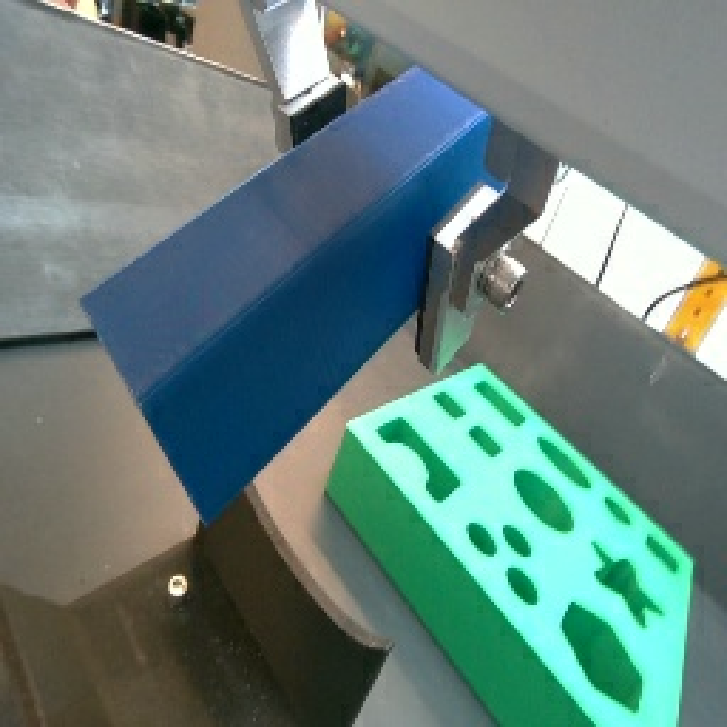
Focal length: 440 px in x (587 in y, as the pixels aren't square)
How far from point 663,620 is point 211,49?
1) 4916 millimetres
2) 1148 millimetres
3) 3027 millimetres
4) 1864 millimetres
2
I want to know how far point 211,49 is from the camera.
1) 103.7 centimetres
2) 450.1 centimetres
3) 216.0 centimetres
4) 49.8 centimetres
1
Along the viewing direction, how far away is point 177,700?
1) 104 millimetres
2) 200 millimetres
2
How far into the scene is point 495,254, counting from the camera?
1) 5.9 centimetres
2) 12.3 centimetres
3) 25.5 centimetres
2
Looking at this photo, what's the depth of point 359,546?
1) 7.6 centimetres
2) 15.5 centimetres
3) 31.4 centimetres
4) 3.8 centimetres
3
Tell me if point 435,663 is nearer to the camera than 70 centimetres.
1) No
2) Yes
2
